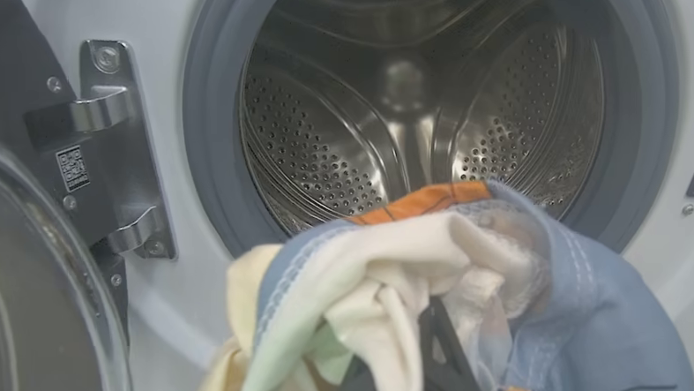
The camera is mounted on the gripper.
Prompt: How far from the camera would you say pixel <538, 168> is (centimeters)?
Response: around 65.4 centimetres

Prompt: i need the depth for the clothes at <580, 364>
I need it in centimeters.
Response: around 9.7 centimetres

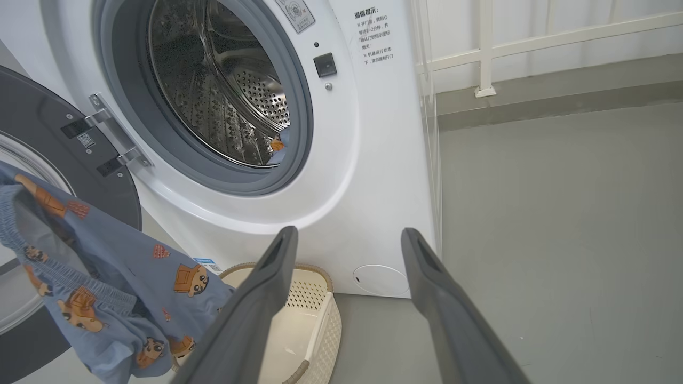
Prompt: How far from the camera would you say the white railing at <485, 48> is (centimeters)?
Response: around 87.1 centimetres

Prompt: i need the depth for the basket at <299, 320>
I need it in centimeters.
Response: around 55.8 centimetres

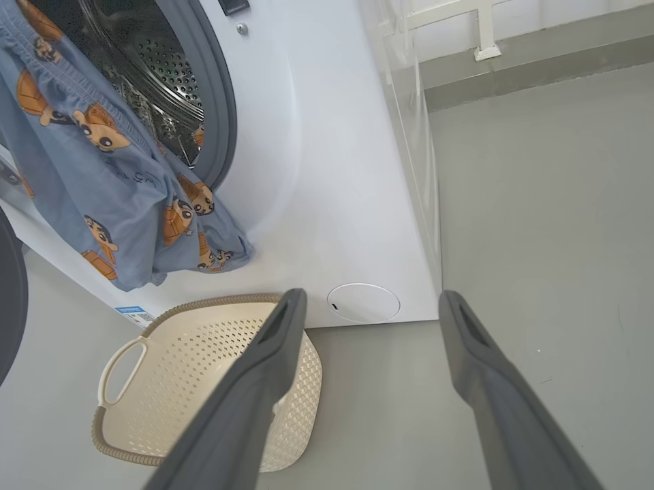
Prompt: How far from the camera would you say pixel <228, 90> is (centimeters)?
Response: around 30.9 centimetres

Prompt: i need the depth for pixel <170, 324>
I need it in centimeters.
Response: around 56.2 centimetres

